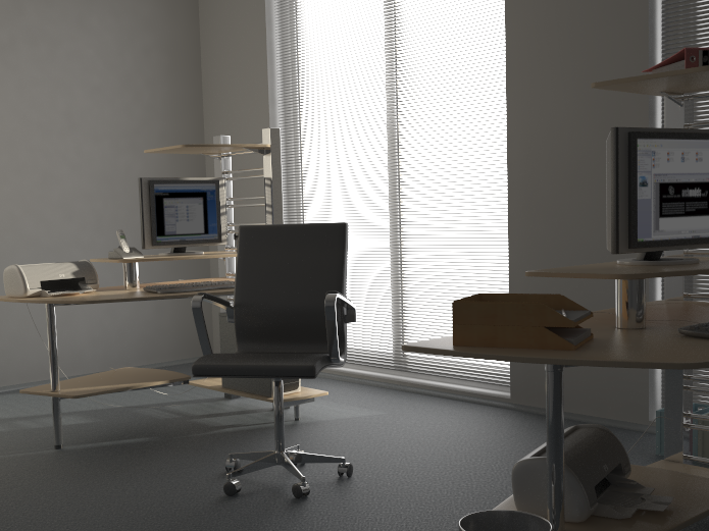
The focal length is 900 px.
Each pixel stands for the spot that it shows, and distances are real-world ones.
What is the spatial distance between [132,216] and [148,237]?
1.80m

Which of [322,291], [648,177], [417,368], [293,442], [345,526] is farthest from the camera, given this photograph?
[417,368]

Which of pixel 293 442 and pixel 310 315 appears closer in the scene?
pixel 310 315

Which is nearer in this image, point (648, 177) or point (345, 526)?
point (648, 177)

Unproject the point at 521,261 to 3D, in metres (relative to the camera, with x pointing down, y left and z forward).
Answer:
(-0.02, -0.88, 4.83)

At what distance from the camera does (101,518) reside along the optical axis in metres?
3.24

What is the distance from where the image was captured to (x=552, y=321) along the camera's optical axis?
223 cm

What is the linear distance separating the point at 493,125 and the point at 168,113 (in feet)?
8.65

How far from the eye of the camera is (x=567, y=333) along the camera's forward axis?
7.62 feet

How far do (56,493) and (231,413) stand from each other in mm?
1517

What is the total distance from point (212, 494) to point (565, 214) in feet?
7.50

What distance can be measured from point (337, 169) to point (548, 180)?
1.80 meters

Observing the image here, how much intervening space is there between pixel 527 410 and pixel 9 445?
2.66 m

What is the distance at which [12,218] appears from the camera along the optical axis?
230 inches

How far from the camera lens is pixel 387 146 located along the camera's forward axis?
5586 mm

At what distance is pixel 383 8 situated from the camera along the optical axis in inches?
225

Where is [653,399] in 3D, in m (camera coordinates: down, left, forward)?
(0.64, -1.43, 4.39)

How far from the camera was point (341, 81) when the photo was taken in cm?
601

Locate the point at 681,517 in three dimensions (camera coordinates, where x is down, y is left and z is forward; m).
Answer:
(0.64, -0.83, 2.33)

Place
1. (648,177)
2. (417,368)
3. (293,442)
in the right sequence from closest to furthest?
1. (648,177)
2. (293,442)
3. (417,368)

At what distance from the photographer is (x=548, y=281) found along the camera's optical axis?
472 centimetres

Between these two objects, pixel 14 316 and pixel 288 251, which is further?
pixel 14 316

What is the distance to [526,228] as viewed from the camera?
4800mm
